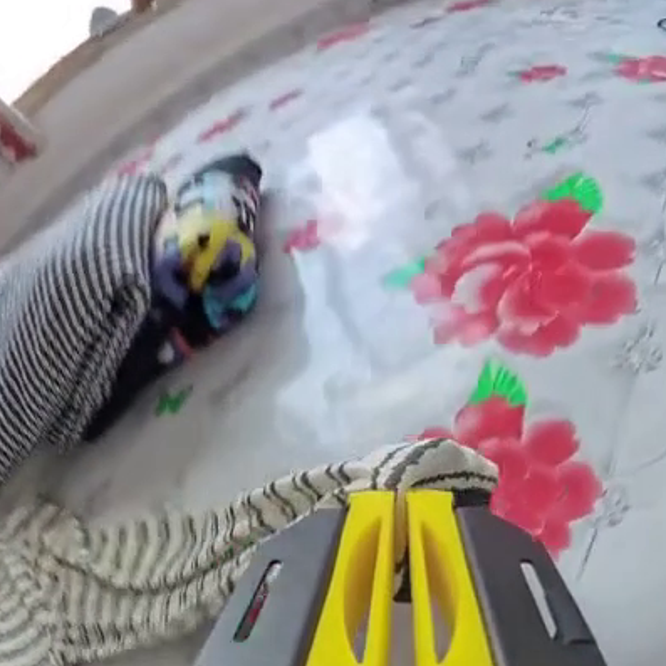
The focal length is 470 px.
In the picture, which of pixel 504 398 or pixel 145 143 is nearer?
pixel 504 398

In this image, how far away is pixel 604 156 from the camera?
431 millimetres

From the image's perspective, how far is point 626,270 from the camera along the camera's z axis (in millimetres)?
327

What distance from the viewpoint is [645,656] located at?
16.1 cm

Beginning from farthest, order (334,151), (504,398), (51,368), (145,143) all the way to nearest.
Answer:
(145,143) → (334,151) → (51,368) → (504,398)

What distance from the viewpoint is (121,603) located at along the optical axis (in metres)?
0.34

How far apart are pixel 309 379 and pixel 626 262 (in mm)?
273

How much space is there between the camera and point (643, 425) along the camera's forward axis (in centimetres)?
24.5

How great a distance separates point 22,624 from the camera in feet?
1.27

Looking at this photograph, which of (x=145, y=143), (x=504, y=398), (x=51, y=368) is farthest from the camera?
(x=145, y=143)

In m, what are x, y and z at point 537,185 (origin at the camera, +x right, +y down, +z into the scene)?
(0.190, -0.154, 0.438)

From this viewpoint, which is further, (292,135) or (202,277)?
(292,135)

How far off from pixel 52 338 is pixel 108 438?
5.57 inches

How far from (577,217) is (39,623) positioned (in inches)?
25.73

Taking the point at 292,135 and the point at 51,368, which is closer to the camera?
the point at 51,368

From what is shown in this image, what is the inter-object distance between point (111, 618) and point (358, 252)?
0.41m

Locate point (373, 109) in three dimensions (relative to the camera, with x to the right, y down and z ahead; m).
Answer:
(0.054, -0.352, 0.724)

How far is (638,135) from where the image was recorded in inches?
17.20

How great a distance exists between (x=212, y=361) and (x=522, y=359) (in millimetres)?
300

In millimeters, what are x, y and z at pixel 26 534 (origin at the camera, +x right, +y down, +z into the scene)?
(-385, 211, 475)

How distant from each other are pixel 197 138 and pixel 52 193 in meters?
0.74

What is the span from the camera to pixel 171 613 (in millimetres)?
300

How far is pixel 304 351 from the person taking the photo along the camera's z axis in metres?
0.42
